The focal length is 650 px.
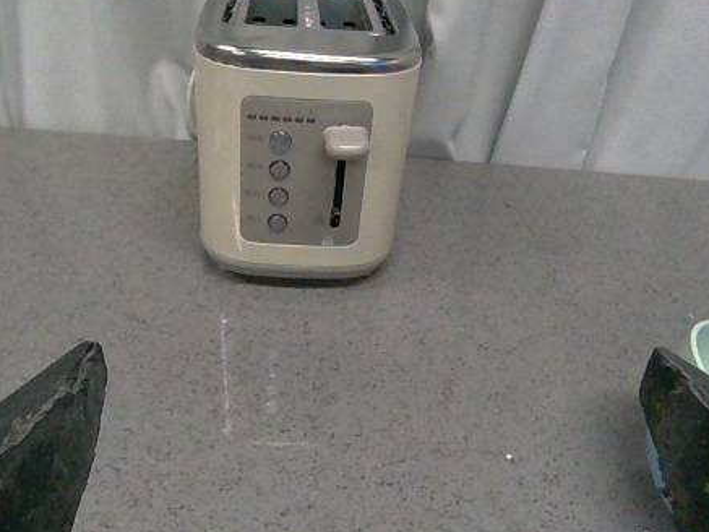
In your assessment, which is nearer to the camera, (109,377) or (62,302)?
(109,377)

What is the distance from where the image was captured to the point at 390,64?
1.339ft

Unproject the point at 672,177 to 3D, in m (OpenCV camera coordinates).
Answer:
(0.354, -0.099, 0.744)

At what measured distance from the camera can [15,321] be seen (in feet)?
1.44

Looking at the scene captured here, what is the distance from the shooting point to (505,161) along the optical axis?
2.373 feet

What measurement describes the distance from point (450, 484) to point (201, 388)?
0.16 metres

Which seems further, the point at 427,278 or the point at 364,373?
the point at 427,278

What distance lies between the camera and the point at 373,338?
466 mm

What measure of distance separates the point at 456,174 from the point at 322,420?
1.261ft

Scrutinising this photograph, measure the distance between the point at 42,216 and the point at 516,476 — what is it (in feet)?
1.44

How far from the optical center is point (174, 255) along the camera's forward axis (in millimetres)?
523

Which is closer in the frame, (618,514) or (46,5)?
(618,514)

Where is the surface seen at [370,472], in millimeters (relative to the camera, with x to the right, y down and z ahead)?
(9, 116, 368)

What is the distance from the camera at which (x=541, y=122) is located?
691 millimetres

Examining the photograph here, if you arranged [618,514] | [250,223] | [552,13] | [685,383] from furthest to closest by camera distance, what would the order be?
[552,13], [250,223], [618,514], [685,383]

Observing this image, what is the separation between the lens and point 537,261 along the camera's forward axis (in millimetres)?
572

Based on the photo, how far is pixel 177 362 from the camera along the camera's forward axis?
422 millimetres

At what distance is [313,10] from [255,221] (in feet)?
0.56

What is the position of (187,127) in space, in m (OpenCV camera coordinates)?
(-0.185, -0.153, 0.701)

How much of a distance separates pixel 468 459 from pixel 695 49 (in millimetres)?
498

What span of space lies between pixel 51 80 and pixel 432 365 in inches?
19.98

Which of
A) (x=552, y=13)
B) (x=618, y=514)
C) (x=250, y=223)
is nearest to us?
(x=618, y=514)

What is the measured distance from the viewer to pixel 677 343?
49.8 cm
